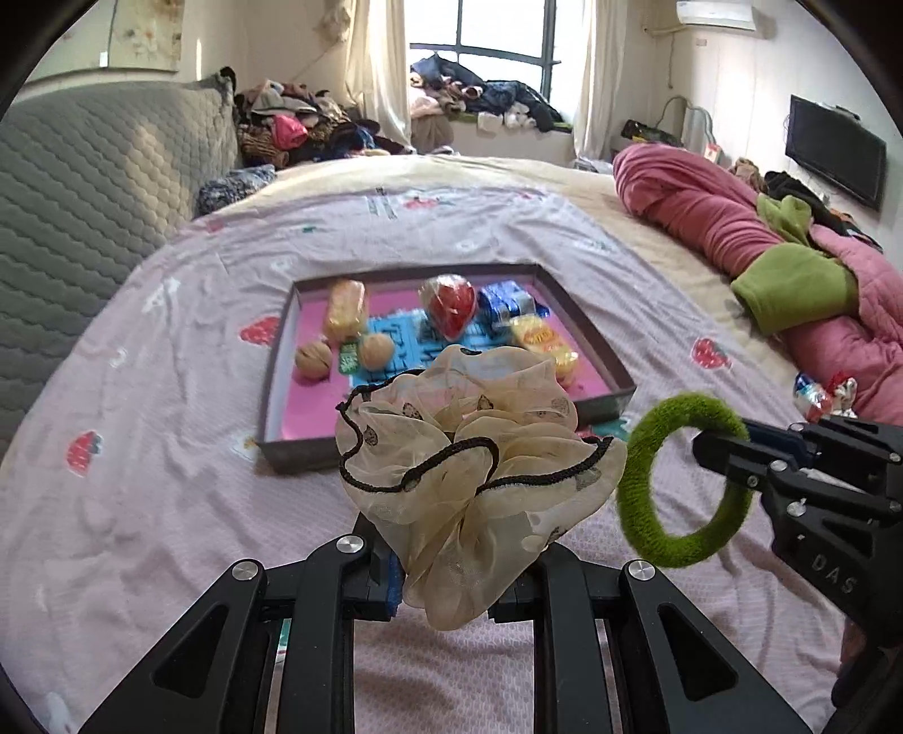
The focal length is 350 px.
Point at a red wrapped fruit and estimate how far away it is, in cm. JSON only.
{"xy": [449, 307], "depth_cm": 31.8}
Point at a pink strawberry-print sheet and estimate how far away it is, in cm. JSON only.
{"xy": [170, 394], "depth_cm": 27.0}
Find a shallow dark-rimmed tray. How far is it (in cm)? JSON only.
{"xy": [599, 344], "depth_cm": 31.7}
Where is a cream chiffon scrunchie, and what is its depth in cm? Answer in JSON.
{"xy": [474, 452], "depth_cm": 8.5}
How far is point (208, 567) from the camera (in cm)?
16.6
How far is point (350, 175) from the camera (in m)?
0.995
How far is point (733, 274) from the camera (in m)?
0.548
